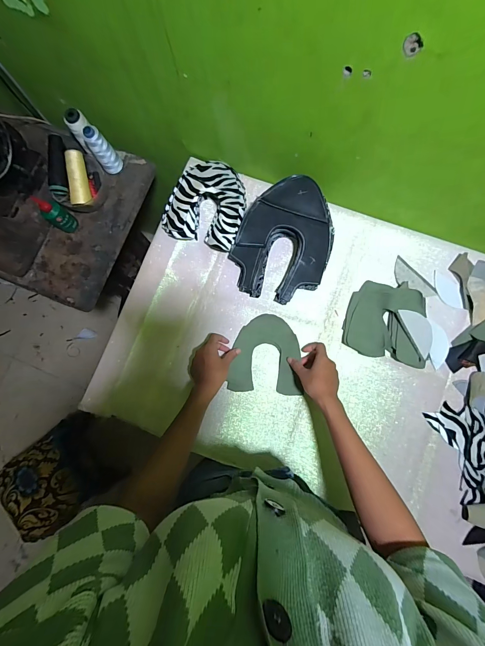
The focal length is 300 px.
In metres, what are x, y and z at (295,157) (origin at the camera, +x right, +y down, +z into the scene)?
(0.102, -0.317, 0.577)

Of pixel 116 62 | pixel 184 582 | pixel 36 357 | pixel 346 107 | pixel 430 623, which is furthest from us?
pixel 36 357

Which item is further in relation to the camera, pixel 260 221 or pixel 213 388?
pixel 260 221

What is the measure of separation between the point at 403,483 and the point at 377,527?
10.13 inches

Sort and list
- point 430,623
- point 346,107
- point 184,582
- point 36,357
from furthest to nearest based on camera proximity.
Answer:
point 36,357 > point 346,107 > point 430,623 > point 184,582

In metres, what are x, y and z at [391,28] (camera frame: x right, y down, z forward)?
(0.163, -0.321, 0.328)

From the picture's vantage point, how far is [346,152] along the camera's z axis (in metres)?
0.52

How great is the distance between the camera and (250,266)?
2.092ft

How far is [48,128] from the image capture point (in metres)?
0.77

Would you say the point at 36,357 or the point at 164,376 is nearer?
the point at 164,376

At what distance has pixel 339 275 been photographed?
65.3 centimetres

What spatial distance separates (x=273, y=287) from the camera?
25.96 inches

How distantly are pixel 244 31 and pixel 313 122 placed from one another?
0.516 ft

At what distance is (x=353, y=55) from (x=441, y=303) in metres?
0.47

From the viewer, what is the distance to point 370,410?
0.61 m

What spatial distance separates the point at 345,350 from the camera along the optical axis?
62.2 cm

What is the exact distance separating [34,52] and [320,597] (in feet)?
3.15

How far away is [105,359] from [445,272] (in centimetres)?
74.4

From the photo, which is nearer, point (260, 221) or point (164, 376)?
point (260, 221)

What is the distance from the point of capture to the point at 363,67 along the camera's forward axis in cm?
37.9

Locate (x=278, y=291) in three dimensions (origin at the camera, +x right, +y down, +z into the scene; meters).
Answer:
(0.078, -0.067, 0.641)

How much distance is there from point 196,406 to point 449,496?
1.714 ft

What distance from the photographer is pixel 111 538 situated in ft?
0.98
